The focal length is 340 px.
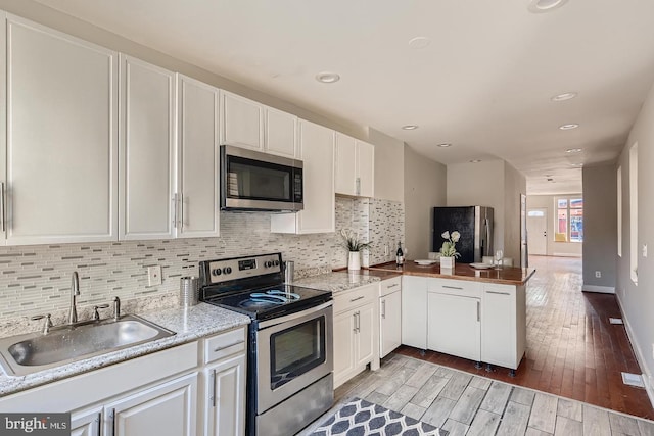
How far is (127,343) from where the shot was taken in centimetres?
160

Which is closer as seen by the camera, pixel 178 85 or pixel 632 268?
pixel 178 85

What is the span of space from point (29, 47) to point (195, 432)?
1880 mm

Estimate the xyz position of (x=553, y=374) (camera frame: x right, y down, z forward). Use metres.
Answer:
(2.04, 1.41, 3.08)

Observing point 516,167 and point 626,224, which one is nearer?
point 626,224

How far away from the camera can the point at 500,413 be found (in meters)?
2.49

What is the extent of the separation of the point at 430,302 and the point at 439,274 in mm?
322

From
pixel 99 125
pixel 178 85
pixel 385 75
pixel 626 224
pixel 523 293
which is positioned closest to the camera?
pixel 99 125

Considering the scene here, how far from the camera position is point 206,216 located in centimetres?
208

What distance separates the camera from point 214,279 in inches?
92.3

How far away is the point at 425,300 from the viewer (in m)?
3.53

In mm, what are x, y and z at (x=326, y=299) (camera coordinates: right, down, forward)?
(-4, 583, 2441)

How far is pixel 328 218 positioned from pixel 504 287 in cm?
172

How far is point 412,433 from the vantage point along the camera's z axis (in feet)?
7.36

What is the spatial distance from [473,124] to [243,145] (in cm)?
253

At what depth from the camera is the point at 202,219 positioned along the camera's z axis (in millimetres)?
2061

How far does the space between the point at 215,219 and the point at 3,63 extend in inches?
45.3

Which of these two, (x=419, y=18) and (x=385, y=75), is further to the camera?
(x=385, y=75)

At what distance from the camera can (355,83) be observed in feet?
8.59

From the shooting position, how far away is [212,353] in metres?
1.75

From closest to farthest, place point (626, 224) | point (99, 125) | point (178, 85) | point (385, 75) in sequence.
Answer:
1. point (99, 125)
2. point (178, 85)
3. point (385, 75)
4. point (626, 224)

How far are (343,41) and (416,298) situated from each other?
259cm

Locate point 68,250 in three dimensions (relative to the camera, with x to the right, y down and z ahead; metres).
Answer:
(-1.33, 0.17, 1.77)
